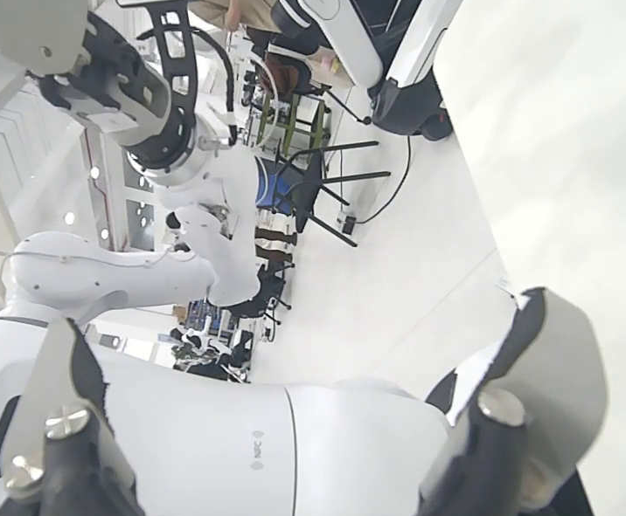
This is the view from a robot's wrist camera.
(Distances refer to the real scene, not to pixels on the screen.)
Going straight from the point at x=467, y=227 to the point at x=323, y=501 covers one hundred forty-three centimetres.
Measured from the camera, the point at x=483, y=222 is one hundred fifty-one centimetres away.
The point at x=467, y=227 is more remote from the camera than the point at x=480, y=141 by one hundred twenty-one centimetres.
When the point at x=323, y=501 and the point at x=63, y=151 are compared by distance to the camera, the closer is the point at x=323, y=501.
